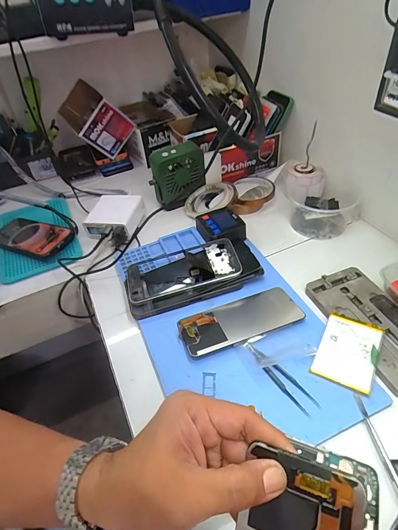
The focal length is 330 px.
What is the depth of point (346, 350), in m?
0.386
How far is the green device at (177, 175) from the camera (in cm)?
63.8
